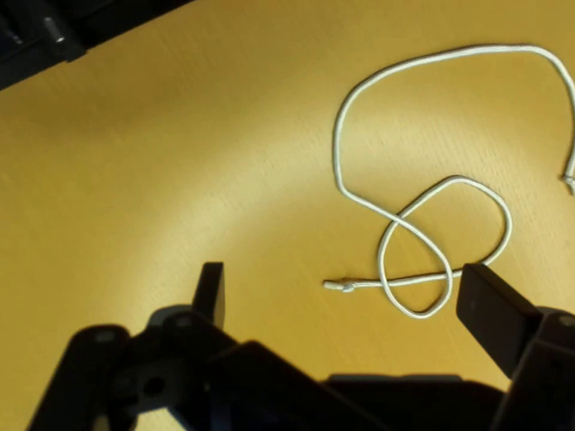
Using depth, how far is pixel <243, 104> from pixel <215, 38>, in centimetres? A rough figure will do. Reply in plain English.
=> Pixel <243, 104> and pixel <215, 38> are 6 centimeters apart.
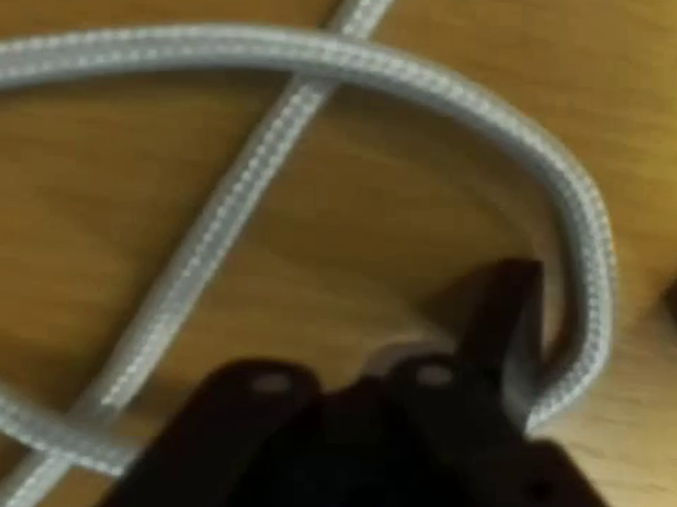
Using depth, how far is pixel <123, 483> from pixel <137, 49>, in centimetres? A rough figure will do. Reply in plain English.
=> Pixel <123, 483> and pixel <137, 49> are 7 centimeters apart.
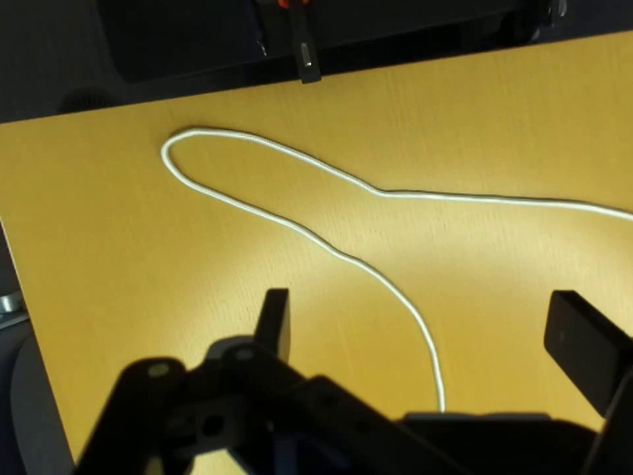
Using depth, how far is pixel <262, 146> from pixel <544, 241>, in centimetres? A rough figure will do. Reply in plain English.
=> Pixel <262, 146> and pixel <544, 241> are 31 centimeters apart.
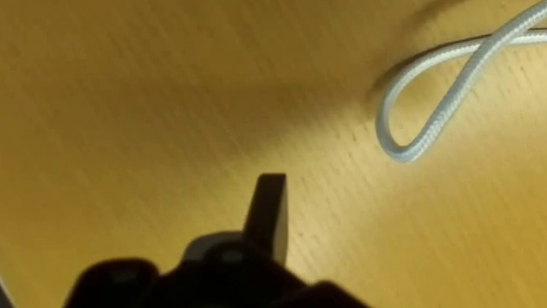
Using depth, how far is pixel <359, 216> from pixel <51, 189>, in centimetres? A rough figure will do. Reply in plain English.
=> Pixel <359, 216> and pixel <51, 189> are 14 centimeters apart.
